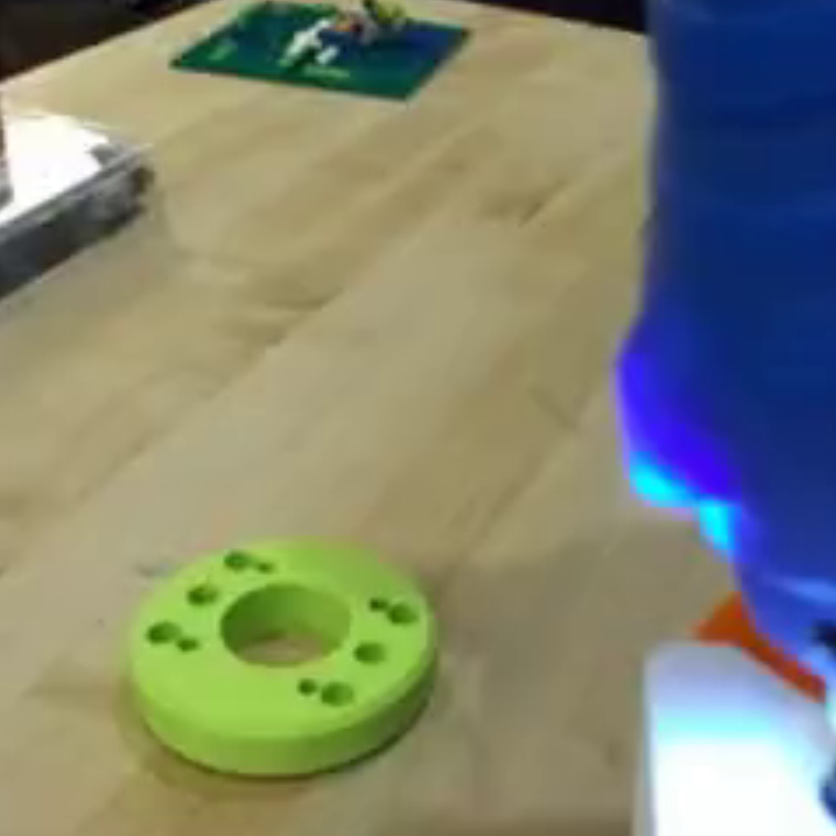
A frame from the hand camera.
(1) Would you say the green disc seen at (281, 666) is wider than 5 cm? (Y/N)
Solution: Y
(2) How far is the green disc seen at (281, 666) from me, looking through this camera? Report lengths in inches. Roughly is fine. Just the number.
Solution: 15
